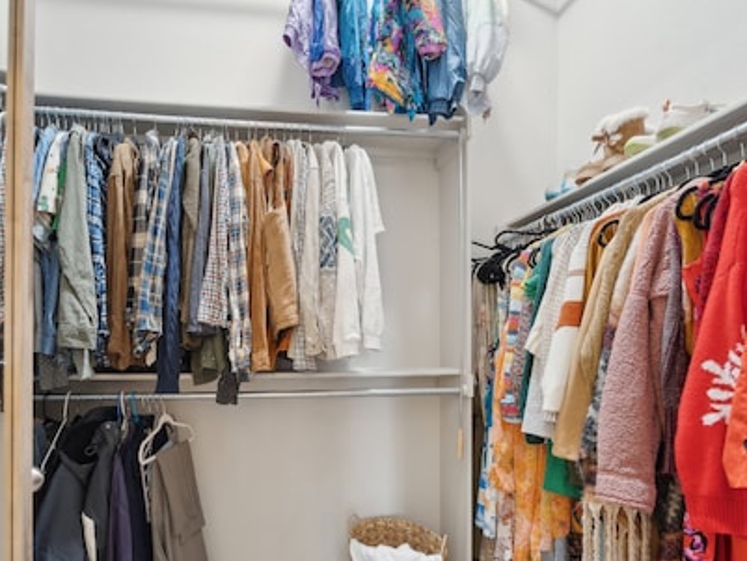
Between the teal garment at <535, 299> and the hanger at <58, 433>, the distance is 5.1 ft.
